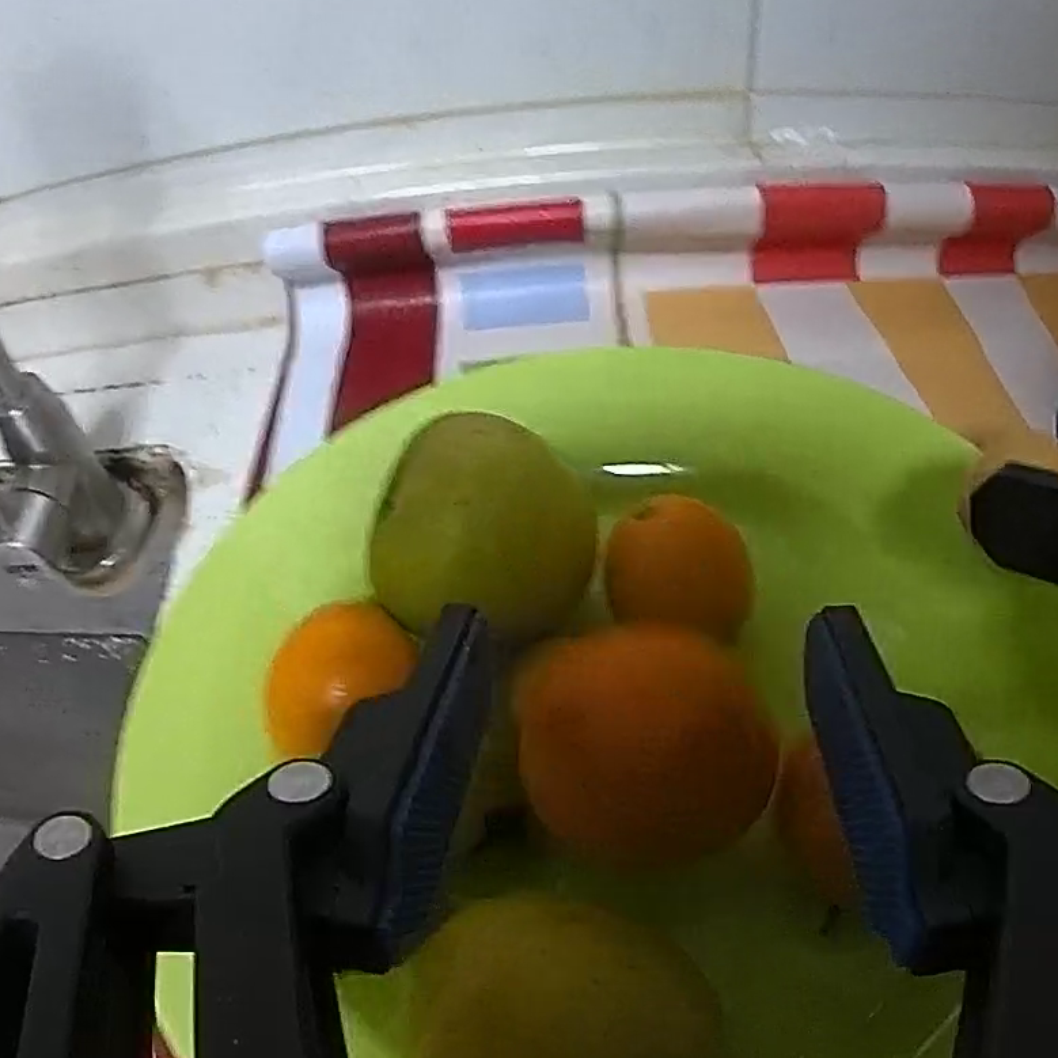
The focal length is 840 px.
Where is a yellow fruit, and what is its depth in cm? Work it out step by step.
Location: (488, 523)
Edge pixels: (378, 513), (596, 543)
Size in pixels = √((596 - 378)² + (543 - 513)²) = 220 px
Real size ≈ 4.4 cm
Depth = focal length × real size / size in pixels = 840 × 4.4 / 220 = 16.8 cm
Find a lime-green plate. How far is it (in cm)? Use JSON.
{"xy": [842, 486], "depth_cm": 20.3}
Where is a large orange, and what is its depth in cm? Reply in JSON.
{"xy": [668, 732], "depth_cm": 12.3}
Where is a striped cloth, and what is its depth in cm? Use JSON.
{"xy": [978, 303], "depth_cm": 27.8}
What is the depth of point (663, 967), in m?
0.10
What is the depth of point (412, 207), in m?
0.24
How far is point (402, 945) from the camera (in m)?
0.07
